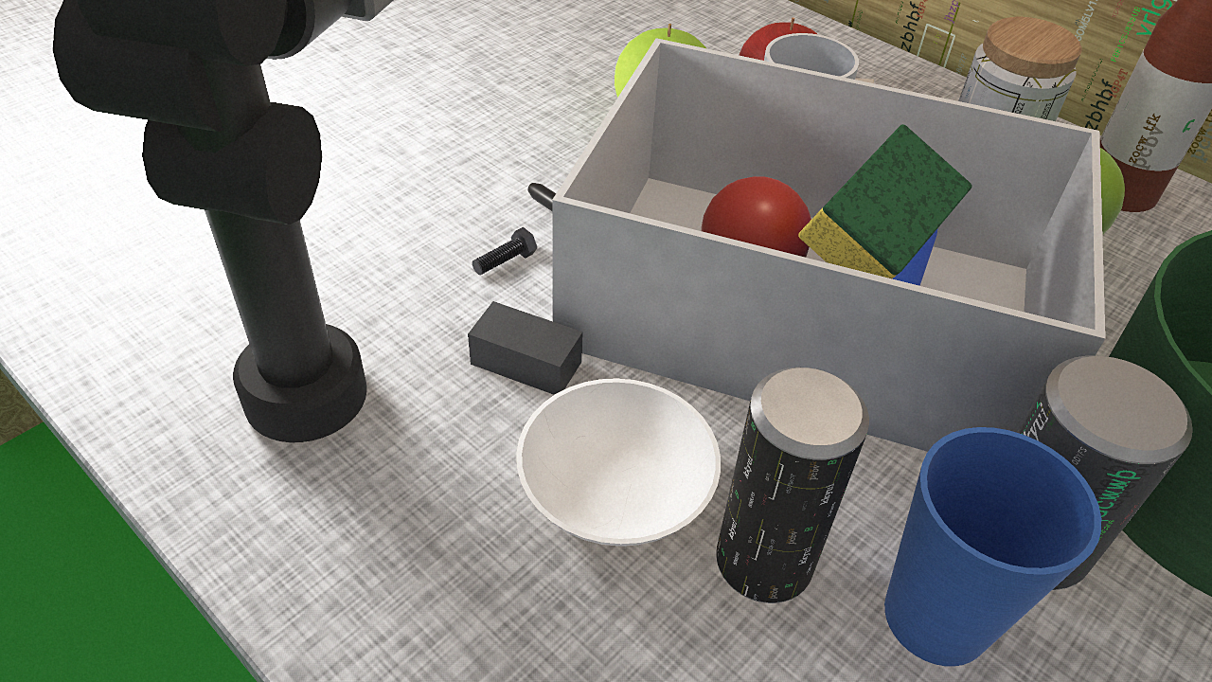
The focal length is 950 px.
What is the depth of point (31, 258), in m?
0.664
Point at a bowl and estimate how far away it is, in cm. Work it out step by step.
Position in the image: (618, 461)
Edges: (517, 462), (720, 462)
Apparent size = 720 - 517 = 203 px
True size ≈ 11.3 cm
Depth = focal length · true size / apparent size = 950 · 11.3 / 203 = 52.9 cm
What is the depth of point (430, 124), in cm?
79.7
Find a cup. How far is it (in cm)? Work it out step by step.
Position in the image: (999, 519)
Edges: (885, 615), (1060, 455)
Apparent size = √((1060 - 885)² + (615 - 455)²) = 237 px
True size ≈ 12.1 cm
Depth = focal length · true size / apparent size = 950 · 12.1 / 237 = 48.5 cm
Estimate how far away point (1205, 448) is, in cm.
47.4
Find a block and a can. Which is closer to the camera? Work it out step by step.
Block: at (525, 348), depth ≈ 58.4 cm
Can: at (789, 481), depth ≈ 42.1 cm
Depths: 42.1 < 58.4
Closer to the camera: can
